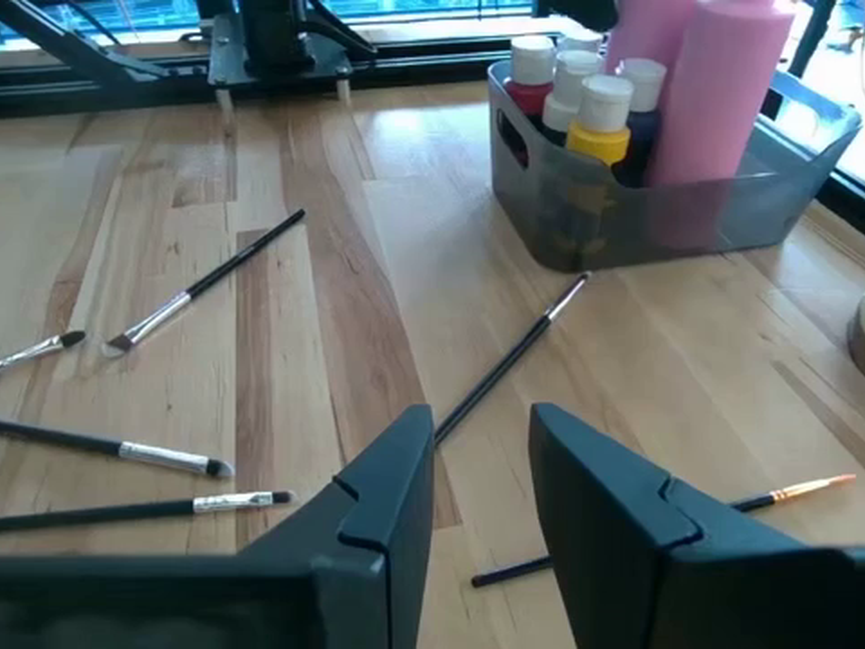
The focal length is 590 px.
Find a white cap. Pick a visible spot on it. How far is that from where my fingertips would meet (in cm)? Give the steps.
Where the fingertips would meet: at (492, 424), depth ≈ 10.9 cm
White cap: at (642, 71), depth ≈ 31.8 cm
Forward = object depth - fingertip depth = 31.8 - 10.9 = 20.9 cm
Right of the fingertips ≈ 10.3 cm
Down from the fingertips ≈ -15.7 cm
Straight-line distance = √(forward² + right² + down²) = √(20.9² + 10.3² + (-15.7)²) = 28.1 cm
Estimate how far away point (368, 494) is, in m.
0.069
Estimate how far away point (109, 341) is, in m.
0.299
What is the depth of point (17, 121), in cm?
49.0
